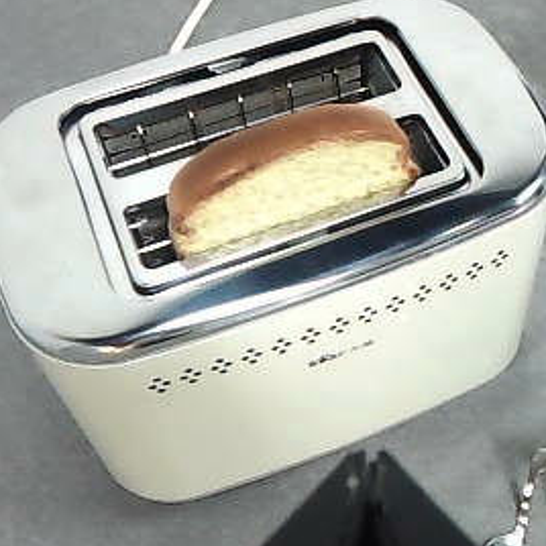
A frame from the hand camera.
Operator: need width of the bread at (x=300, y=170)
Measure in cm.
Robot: Something like 4.4 centimeters.
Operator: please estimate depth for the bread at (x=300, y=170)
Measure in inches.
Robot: It's about 14.7 inches away.
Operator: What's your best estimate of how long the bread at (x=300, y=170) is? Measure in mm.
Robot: 101 millimeters, roughly.
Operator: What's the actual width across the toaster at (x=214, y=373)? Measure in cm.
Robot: Probably around 24.6 centimeters.
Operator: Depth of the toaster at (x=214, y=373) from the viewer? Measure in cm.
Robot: 38.3 centimeters, roughly.
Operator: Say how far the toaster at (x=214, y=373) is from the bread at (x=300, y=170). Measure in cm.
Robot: It comes to 9.1 centimeters.
